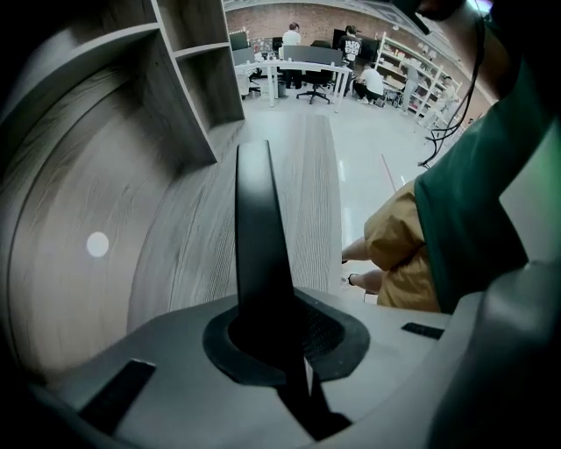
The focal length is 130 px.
I need the actual distance from the spot at 191,267 to the spot at 373,190, not the on-screen one. Use centimetres. Answer: 151.8
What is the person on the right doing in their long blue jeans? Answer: They're wearing tan shorts, not blue jeans.
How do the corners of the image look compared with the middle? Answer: Much darker, with heavy vignetting.
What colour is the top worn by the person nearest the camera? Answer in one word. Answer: Green
Depth order question: does the grey wood-grain desk near 175,255 come after the spot at 390,141 going away from the camera? Answer: no
Now determine: the spot at 373,190 or the spot at 181,127, which is farther from the camera? Answer: spot at 373,190
Checking: how far is the grey wood-grain desk near 175,255 from the spot at 390,141 (centimetres)? Answer: 267.0
